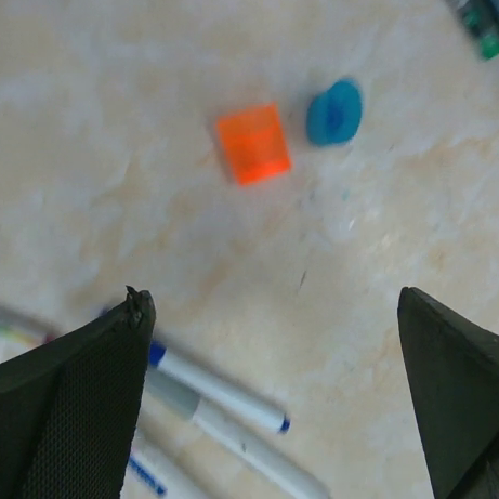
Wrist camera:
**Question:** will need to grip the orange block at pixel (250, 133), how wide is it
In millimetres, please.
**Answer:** 26 millimetres.

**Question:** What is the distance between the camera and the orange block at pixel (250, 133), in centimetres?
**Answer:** 19.9 centimetres.

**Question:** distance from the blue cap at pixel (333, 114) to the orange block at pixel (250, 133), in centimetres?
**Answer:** 3.6 centimetres.

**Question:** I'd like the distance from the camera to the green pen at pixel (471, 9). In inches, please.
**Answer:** 8.6 inches.

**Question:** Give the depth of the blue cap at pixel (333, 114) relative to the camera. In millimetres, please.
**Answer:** 192 millimetres.

